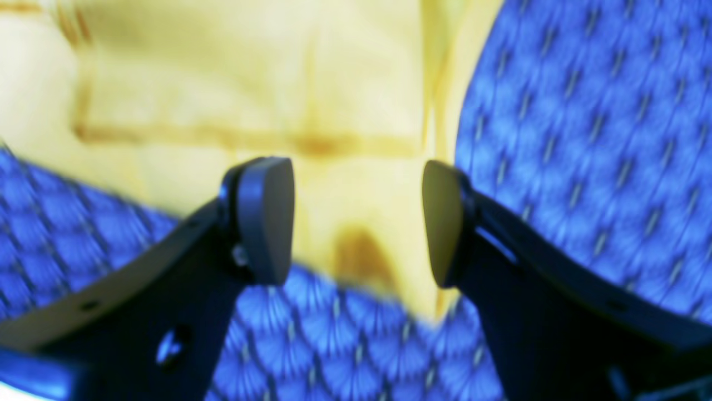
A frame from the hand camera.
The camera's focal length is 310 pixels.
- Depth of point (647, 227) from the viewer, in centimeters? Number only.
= 15.5
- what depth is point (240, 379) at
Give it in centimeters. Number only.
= 16.3
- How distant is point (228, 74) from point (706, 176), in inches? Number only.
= 10.3
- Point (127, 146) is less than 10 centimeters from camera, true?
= no
